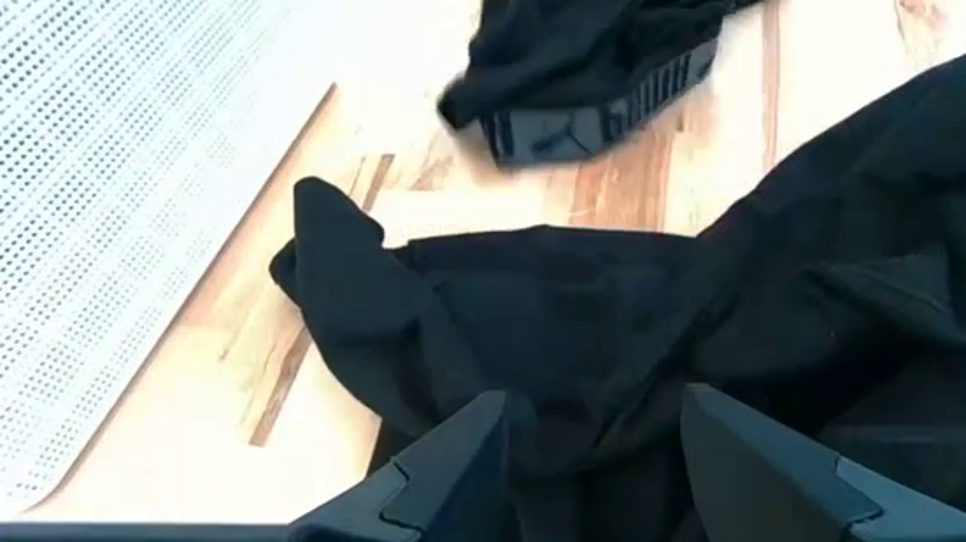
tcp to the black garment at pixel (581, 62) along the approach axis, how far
26.1 cm
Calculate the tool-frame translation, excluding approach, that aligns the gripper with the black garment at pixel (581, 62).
1.0 cm right, then 8.4 cm up
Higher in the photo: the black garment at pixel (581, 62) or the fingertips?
the black garment at pixel (581, 62)
